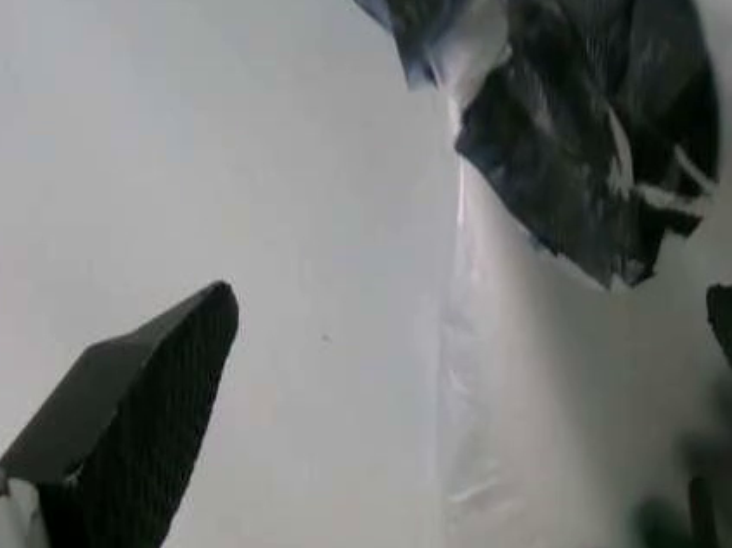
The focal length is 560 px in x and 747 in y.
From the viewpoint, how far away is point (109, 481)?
7.9 centimetres

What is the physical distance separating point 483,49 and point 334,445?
0.167 m

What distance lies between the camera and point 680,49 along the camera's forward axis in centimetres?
10.3

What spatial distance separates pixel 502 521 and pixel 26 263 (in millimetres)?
299

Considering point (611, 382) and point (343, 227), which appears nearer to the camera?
point (611, 382)

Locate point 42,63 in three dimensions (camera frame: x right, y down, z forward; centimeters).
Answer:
(-14.8, -7.3, 27.1)

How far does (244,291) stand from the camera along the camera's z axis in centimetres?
25.9

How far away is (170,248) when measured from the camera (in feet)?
0.900

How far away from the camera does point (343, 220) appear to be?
8.50 inches

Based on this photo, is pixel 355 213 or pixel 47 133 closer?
pixel 355 213

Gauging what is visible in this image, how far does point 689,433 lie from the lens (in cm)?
14.7

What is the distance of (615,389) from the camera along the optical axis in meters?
0.153

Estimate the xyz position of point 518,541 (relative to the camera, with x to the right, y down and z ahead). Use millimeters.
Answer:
(54, 71, 192)

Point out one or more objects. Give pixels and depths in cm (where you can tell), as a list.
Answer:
- bag film (556, 441)
- handles (589, 82): 11.7 cm

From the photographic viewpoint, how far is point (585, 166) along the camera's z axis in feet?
0.412

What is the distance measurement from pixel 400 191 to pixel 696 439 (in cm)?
10.9

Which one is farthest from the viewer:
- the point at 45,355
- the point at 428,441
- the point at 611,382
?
the point at 45,355

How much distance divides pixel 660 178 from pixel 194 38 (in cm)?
17.5
